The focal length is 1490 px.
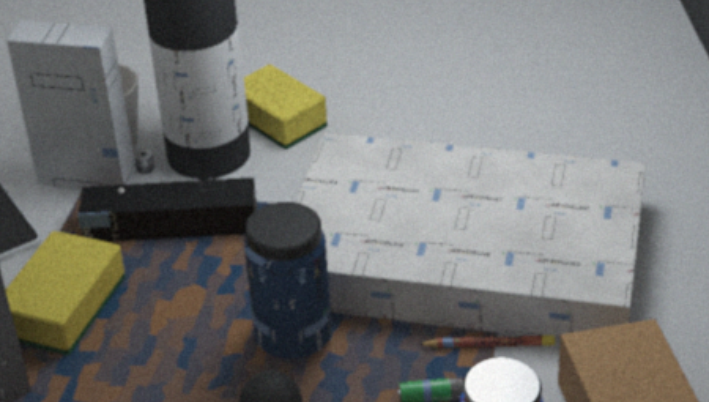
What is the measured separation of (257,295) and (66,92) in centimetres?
31.5

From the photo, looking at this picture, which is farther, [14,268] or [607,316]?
[14,268]

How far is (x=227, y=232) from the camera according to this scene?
1.435 metres

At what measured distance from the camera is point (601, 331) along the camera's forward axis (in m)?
1.235

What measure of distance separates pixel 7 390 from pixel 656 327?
1.799ft

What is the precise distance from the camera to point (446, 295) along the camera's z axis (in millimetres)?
1305

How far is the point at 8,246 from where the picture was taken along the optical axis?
142.7 centimetres

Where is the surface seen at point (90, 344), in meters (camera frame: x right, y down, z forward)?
(-0.237, 0.129, 1.327)

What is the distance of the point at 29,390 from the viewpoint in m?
1.281

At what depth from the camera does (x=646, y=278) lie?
1371 millimetres

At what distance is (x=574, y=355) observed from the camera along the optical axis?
1215 millimetres

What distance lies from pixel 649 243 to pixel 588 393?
26.8cm

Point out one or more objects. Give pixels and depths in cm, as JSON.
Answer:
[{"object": "jar", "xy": [287, 279], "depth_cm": 123.8}, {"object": "box", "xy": [167, 210], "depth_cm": 141.5}, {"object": "pencil", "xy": [490, 341], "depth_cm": 130.1}]

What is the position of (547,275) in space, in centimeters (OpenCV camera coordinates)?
(16.7, 6.4, 130.3)

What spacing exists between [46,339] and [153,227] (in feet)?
0.562

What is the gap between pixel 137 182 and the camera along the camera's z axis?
1.512 meters
